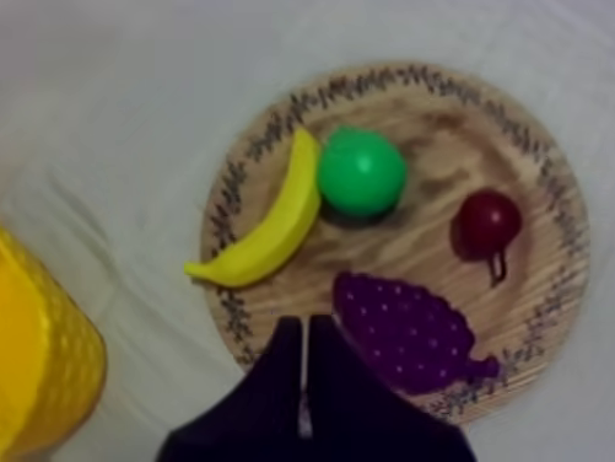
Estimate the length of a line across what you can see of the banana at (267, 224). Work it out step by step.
Physical size ≈ 12.5 cm
Edges: (218, 284), (317, 164)
Apparent size = √((317 - 218)² + (284 - 164)²) = 156 px
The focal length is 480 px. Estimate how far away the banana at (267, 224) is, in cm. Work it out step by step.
Distance from the camera = focal length · physical size / apparent size = 480 · 12.5 / 156 = 38.5 cm
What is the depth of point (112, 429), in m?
0.39
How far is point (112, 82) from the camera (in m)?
0.51
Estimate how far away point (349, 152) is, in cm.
34.7
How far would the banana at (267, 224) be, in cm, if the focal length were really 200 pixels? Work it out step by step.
Distance from the camera = focal length · physical size / apparent size = 200 · 12.5 / 156 = 16.0 cm
